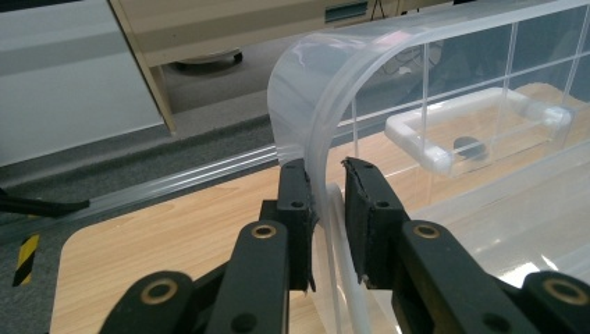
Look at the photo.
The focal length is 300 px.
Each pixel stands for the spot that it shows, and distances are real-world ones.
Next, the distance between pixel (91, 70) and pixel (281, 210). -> About 132.3 cm, straight-line.
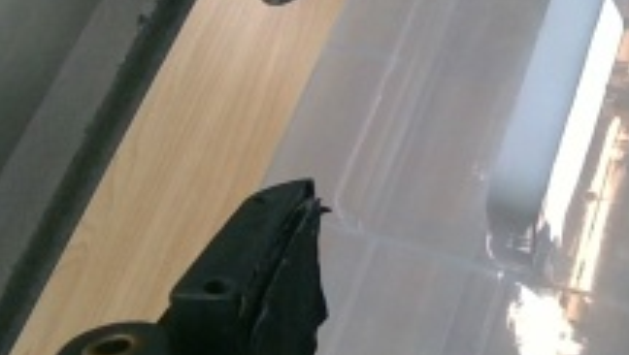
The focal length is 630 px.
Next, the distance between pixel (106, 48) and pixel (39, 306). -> About 126.6 cm, straight-line.
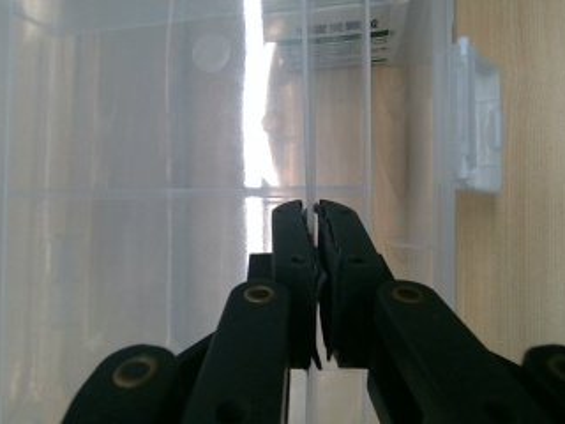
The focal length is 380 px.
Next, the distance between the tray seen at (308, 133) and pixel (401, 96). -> About 6.9 cm, straight-line.
